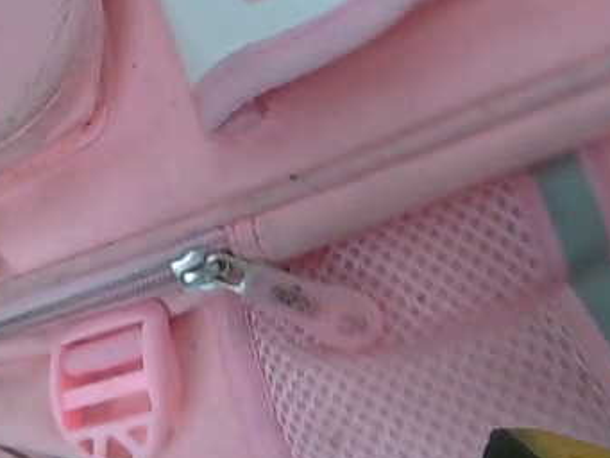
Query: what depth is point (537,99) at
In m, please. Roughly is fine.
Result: 0.13
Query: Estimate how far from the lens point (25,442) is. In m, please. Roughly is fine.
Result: 0.18
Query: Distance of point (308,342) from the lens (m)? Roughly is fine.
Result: 0.16
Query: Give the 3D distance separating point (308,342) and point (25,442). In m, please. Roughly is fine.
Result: 0.08
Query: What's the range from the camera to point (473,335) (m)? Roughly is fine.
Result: 0.15
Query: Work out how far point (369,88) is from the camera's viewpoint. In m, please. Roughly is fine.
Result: 0.15
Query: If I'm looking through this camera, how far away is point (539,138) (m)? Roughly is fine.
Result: 0.13
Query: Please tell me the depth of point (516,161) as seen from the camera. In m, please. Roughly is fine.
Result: 0.14
